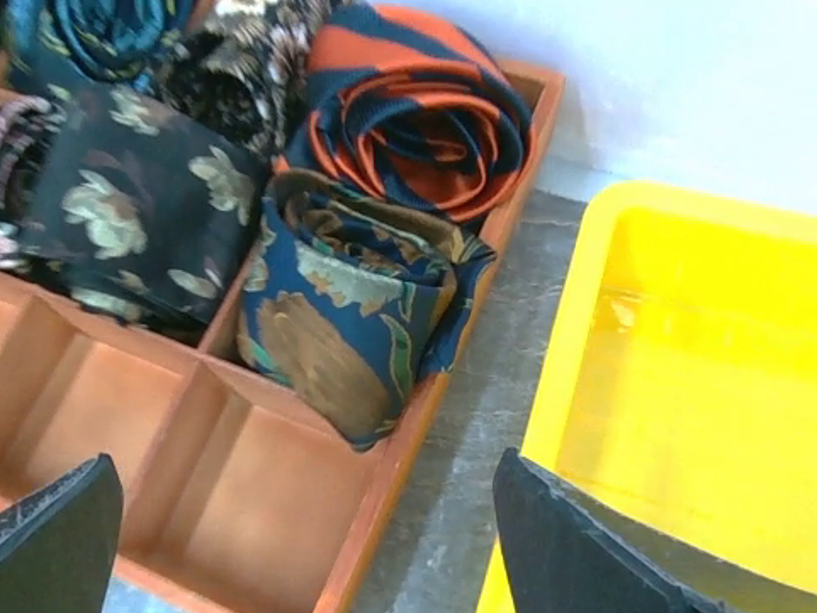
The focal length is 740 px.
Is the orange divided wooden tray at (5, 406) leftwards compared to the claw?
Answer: yes
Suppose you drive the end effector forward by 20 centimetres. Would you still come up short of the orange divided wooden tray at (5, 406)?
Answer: no
